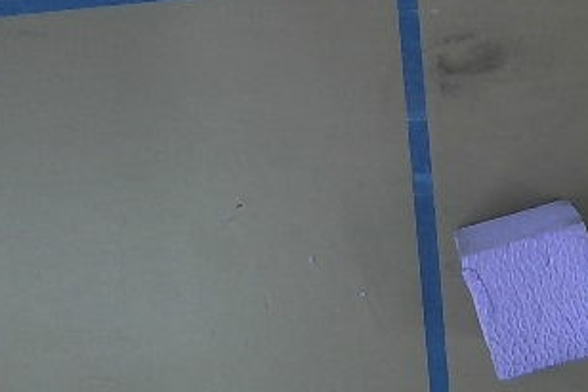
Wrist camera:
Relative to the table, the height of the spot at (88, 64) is 0.0 cm.
